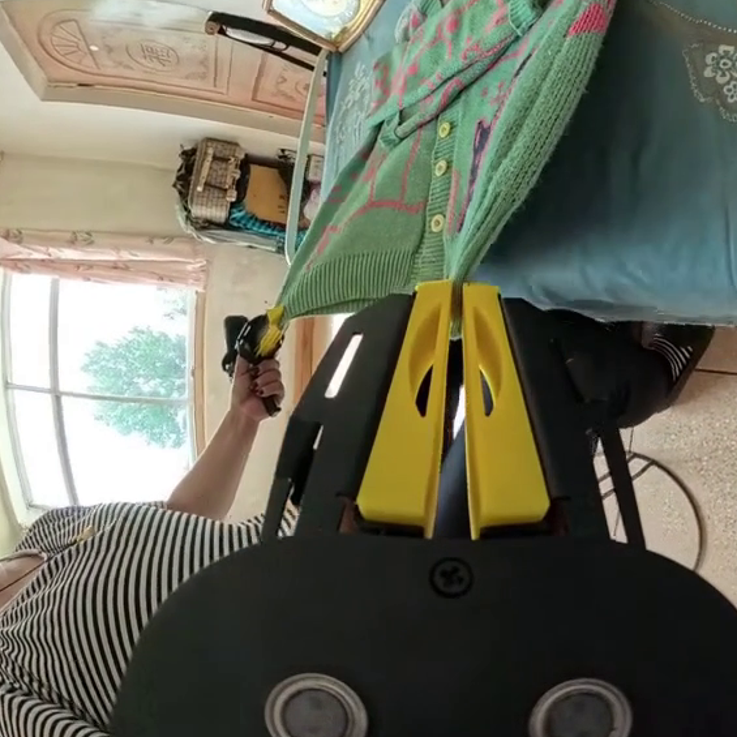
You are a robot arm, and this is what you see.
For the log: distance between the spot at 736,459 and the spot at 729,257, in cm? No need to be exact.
57 cm
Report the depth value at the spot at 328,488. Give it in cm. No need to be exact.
7 cm
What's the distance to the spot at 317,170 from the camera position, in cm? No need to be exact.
208 cm
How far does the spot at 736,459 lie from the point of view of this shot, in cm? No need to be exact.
43 cm
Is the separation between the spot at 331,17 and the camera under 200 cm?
yep
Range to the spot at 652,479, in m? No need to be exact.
0.60 m
